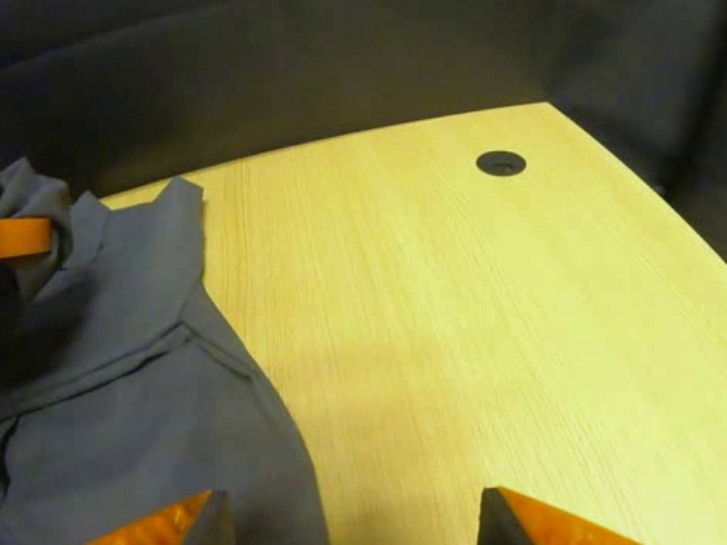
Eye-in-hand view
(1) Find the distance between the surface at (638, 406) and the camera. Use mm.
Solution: 277 mm.
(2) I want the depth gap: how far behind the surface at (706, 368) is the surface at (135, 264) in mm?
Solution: 164 mm.
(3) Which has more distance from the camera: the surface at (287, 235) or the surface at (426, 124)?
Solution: The surface at (426, 124).
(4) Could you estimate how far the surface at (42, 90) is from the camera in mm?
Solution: 398 mm.
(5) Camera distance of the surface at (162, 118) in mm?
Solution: 493 mm.
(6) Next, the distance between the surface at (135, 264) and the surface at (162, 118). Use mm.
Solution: 191 mm.
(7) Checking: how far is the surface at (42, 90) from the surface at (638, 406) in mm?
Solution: 607 mm.
